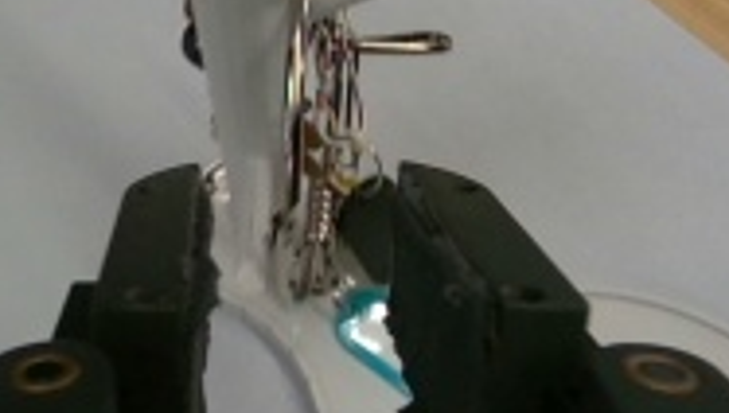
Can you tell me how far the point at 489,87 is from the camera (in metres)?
0.32

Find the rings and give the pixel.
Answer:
(321, 165)

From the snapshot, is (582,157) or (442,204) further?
(582,157)

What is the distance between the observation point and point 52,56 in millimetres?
317

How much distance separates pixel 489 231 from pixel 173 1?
268 millimetres

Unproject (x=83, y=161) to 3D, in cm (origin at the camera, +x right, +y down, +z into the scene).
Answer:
(-10.4, -1.7, 30.2)

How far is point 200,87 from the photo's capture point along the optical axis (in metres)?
0.32

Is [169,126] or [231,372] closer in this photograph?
[231,372]

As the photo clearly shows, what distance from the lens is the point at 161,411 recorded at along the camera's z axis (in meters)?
0.08

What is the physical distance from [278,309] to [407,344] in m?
0.18

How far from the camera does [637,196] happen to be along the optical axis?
1.021 feet

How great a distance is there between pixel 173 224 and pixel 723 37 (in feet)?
1.06

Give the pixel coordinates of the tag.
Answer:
[368, 329]

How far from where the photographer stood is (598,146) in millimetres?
318

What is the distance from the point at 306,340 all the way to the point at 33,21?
17.1 cm

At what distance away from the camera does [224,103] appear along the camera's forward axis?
0.621 ft

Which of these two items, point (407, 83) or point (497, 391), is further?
point (407, 83)

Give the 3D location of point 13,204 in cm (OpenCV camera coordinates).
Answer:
(-12.8, -0.1, 29.4)

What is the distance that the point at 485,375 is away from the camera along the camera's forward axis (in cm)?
7.9
